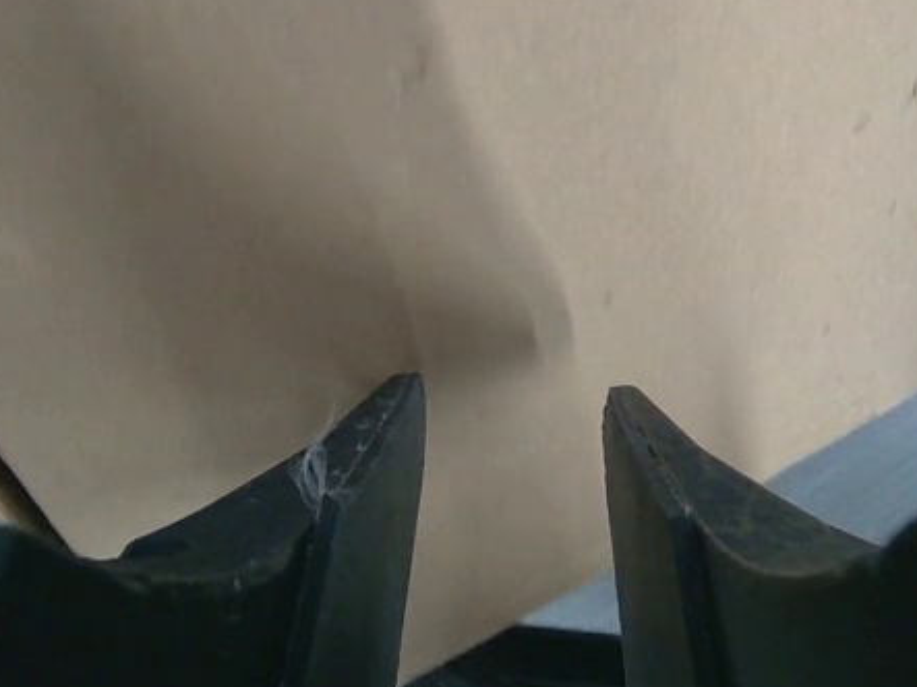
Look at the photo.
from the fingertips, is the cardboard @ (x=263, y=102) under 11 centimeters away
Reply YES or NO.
YES

